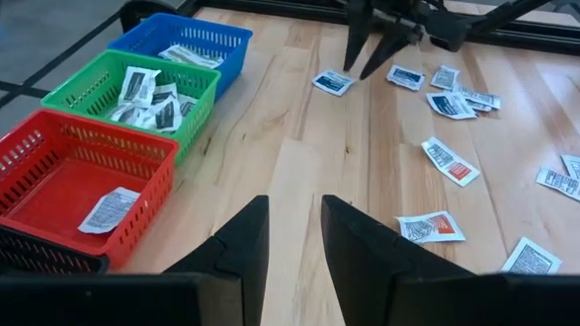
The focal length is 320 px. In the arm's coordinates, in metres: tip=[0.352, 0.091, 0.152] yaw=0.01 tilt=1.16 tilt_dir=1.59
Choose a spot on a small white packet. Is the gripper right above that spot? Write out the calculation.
Small white packet: at (455, 168)
Where the gripper would land: below the picture
Offset right in the picture ≈ 0.189 m
Offset up in the picture ≈ 0.174 m
Picture right, in the arm's axes = (cos(yaw), sin(yaw)) = (cos(0.01), sin(0.01)) = (1.000, 0.010)
Picture up, in the arm's axes = (-sin(yaw), cos(yaw)) = (-0.010, 1.000)
Move = offset right × picture right + offset up × picture up = 0.189 × (1.000, 0.010) + 0.174 × (-0.010, 1.000) = (0.187, 0.176) m
Goal = tip + move = (0.352, 0.091) + (0.187, 0.176) = (0.539, 0.267) m
Length of the move = √(0.187² + 0.176²) = 0.257 m
Lined up (within 0.02 m)? 0.257 ≥ 0.02, so no
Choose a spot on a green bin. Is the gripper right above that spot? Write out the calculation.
Green bin: at (84, 97)
Where the gripper would land: below the picture
Offset right in the picture ≈ -0.220 m
Offset up in the picture ≈ 0.239 m
Picture right, in the arm's axes = (cos(yaw), sin(yaw)) = (cos(0.01), sin(0.01)) = (1.000, 0.010)
Picture up, in the arm's axes = (-sin(yaw), cos(yaw)) = (-0.010, 1.000)
Move = offset right × picture right + offset up × picture up = -0.220 × (1.000, 0.010) + 0.239 × (-0.010, 1.000) = (-0.222, 0.237) m
Goal = tip + move = (0.352, 0.091) + (-0.222, 0.237) = (0.130, 0.328) m
Length of the move = √((-0.222)² + 0.237²) = 0.325 m
Lined up (within 0.02 m)? 0.325 ≥ 0.02, so no
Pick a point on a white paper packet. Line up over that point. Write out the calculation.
White paper packet: at (109, 212)
Where the gripper would land: below the picture
Offset right in the picture ≈ -0.157 m
Offset up in the picture ≈ 0.107 m
Picture right, in the arm's axes = (cos(yaw), sin(yaw)) = (cos(0.01), sin(0.01)) = (1.000, 0.010)
Picture up, in the arm's axes = (-sin(yaw), cos(yaw)) = (-0.010, 1.000)
Move = offset right × picture right + offset up × picture up = -0.157 × (1.000, 0.010) + 0.107 × (-0.010, 1.000) = (-0.158, 0.105) m
Goal = tip + move = (0.352, 0.091) + (-0.158, 0.105) = (0.194, 0.196) m
Length of the move = √((-0.158)² + 0.105²) = 0.190 m
Lined up before the move (within 0.02 m)? 0.190 ≥ 0.02, so no
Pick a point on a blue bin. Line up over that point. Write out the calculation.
Blue bin: at (216, 40)
Where the gripper would land: below the picture
Offset right in the picture ≈ -0.084 m
Offset up in the picture ≈ 0.371 m
Picture right, in the arm's axes = (cos(yaw), sin(yaw)) = (cos(0.01), sin(0.01)) = (1.000, 0.010)
Picture up, in the arm's axes = (-sin(yaw), cos(yaw)) = (-0.010, 1.000)
Move = offset right × picture right + offset up × picture up = -0.084 × (1.000, 0.010) + 0.371 × (-0.010, 1.000) = (-0.088, 0.370) m
Goal = tip + move = (0.352, 0.091) + (-0.088, 0.370) = (0.264, 0.461) m
Length of the move = √((-0.088)² + 0.370²) = 0.380 m
Lined up before the move (within 0.02 m)? 0.380 ≥ 0.02, so no
